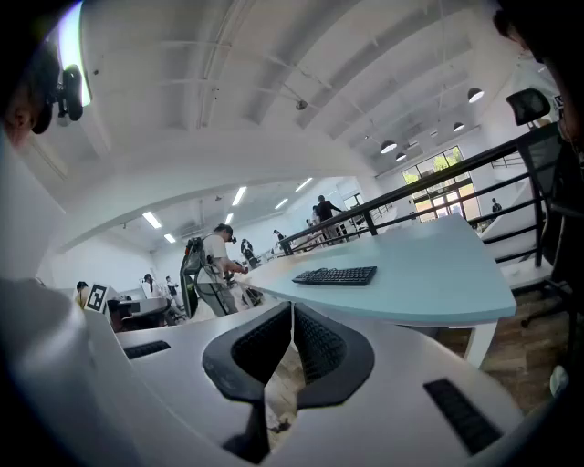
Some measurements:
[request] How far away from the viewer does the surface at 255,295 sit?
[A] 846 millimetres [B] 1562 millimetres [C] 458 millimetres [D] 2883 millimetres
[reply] D
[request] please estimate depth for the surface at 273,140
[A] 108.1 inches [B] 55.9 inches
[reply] A
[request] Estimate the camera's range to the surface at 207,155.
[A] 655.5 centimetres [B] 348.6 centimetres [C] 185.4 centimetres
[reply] C
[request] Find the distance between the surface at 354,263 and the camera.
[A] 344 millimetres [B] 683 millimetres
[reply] B
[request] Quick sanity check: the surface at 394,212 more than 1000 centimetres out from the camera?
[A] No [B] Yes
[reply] A
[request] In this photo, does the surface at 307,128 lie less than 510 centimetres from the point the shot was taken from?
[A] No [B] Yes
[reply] B
